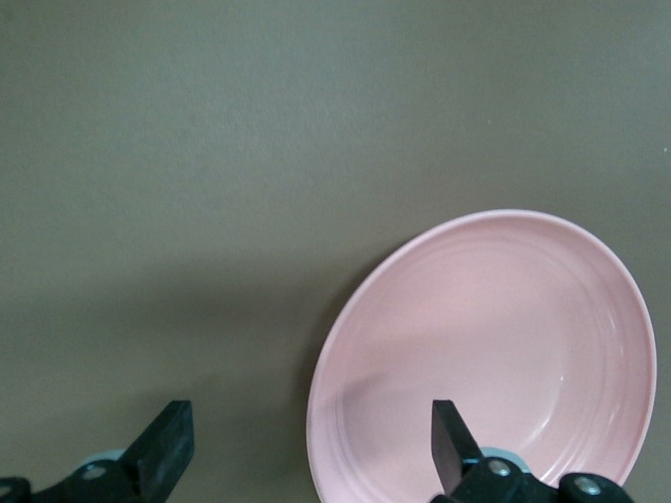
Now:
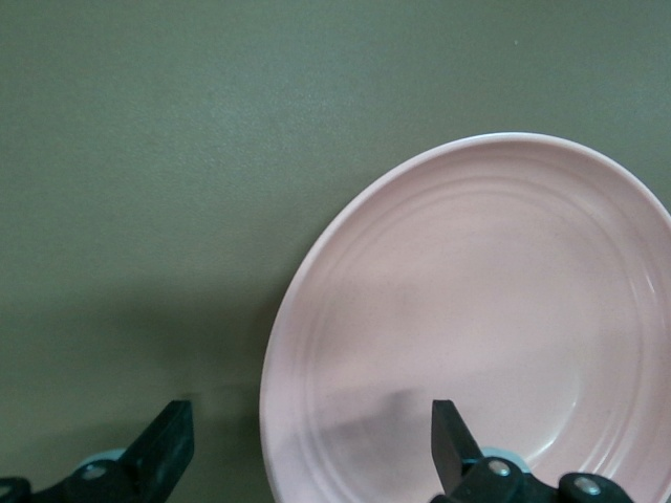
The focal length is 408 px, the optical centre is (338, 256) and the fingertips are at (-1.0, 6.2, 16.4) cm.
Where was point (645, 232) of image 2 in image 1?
[611, 285]
